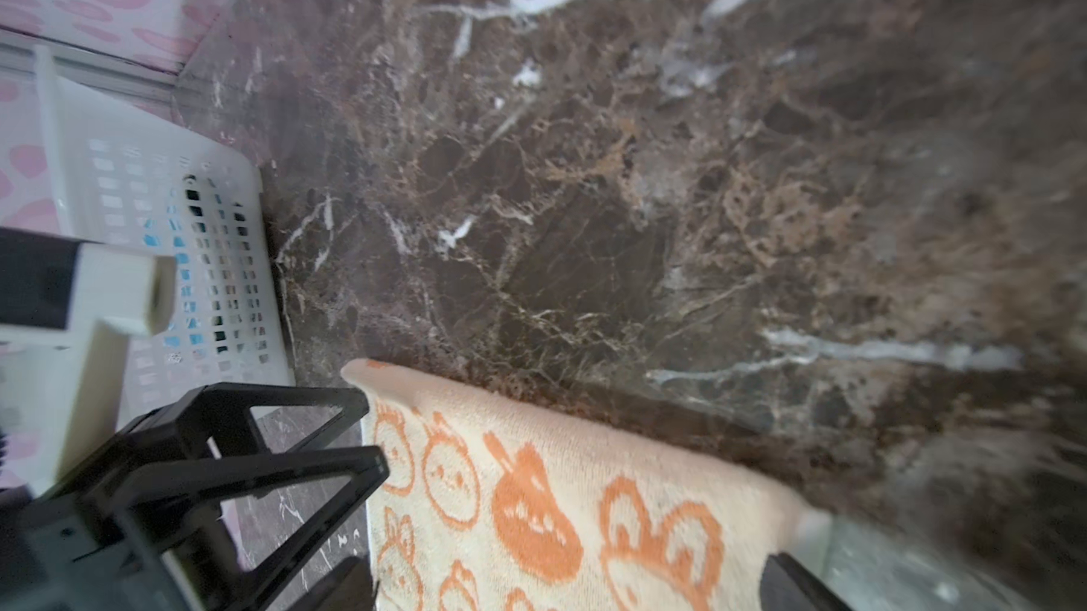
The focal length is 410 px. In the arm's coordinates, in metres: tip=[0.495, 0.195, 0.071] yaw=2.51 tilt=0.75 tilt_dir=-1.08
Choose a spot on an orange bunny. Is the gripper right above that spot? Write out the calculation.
Orange bunny: pixel (661, 567)
Going straight down, the gripper lands at: (654, 493)
Gap right in the image ~ 0.003 m
Gap up in the image ~ -0.025 m
Image right, in the arm's axes = (cos(yaw), sin(yaw)) = (cos(2.51), sin(2.51)) = (-0.807, 0.590)
Image up, in the arm's axes = (-sin(yaw), cos(yaw)) = (-0.590, -0.807)
Move = gap right * image right + gap up * image up = 0.003 * (-0.807, 0.590) + (-0.025) * (-0.590, -0.807) = (0.012, 0.022) m
Goal = tip + move = (0.495, 0.195) + (0.012, 0.022) = (0.507, 0.217) m
Distance to move = sqrt(0.012**2 + 0.022**2) = 0.025 m
Lined up (within 0.02 m)? 0.025 >= 0.02, so no
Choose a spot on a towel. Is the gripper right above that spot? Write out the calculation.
Towel: pixel (573, 547)
Going straight down, the gripper lands at: (654, 493)
Gap right in the image ~ -0.035 m
Gap up in the image ~ -0.034 m
Image right, in the arm's axes = (cos(yaw), sin(yaw)) = (cos(2.51), sin(2.51)) = (-0.807, 0.590)
Image up, in the arm's axes = (-sin(yaw), cos(yaw)) = (-0.590, -0.807)
Move = gap right * image right + gap up * image up = -0.035 * (-0.807, 0.590) + (-0.034) * (-0.590, -0.807) = (0.048, 0.007) m
Goal = tip + move = (0.495, 0.195) + (0.048, 0.007) = (0.543, 0.202) m
Distance to move = sqrt(0.048**2 + 0.007**2) = 0.049 m
Lined up (within 0.02 m)? 0.049 >= 0.02, so no
